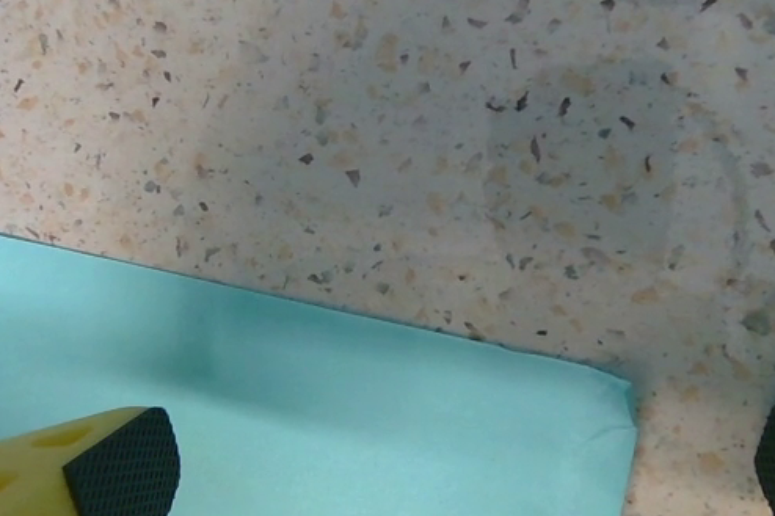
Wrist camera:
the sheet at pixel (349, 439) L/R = Left
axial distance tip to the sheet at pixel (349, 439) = 0.9 cm
